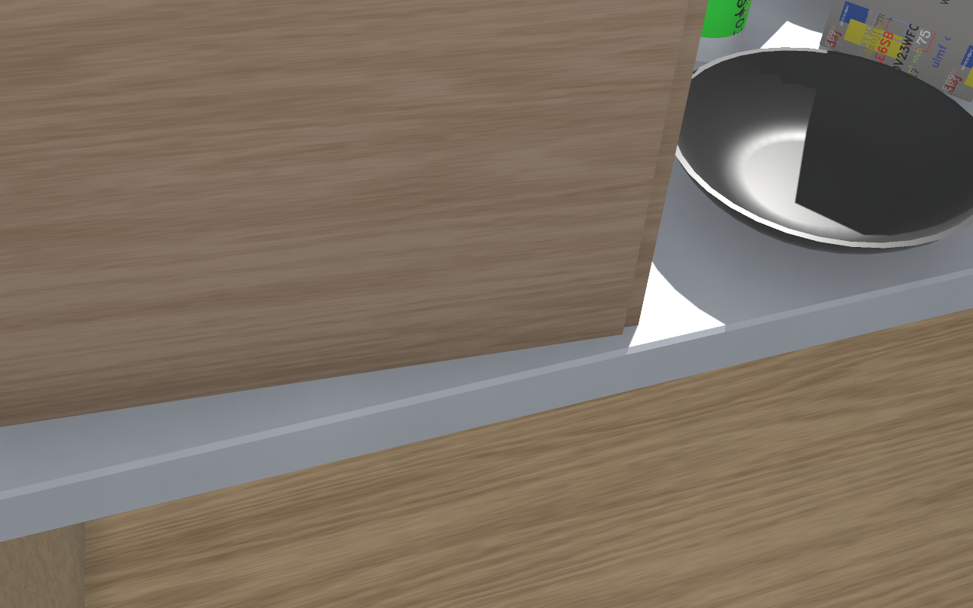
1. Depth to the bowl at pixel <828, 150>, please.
Roughly 43.4 centimeters
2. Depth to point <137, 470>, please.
Roughly 31.6 centimeters
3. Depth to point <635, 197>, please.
Roughly 30.2 centimeters
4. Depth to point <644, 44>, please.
Roughly 25.7 centimeters
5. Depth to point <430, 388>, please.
Roughly 33.8 centimeters
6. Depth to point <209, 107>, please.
Roughly 24.4 centimeters
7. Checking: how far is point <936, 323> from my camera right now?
Roughly 131.8 centimeters
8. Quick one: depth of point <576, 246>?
Roughly 31.4 centimeters
